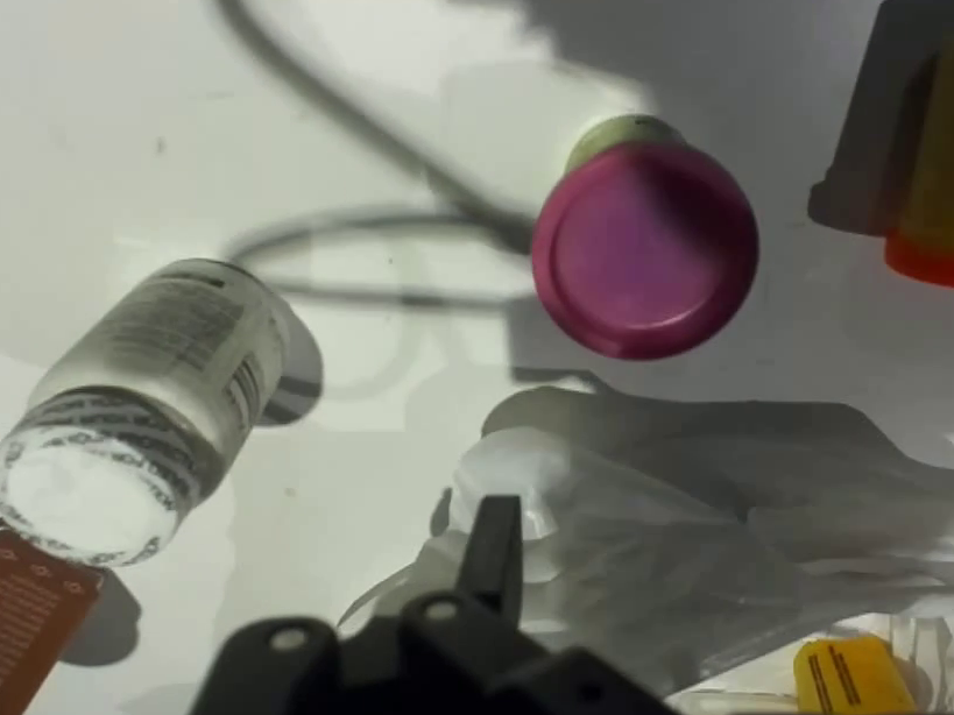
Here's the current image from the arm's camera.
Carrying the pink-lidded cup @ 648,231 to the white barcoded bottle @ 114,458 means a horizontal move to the left in the frame.
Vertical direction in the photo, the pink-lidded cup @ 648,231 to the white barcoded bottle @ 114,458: down.
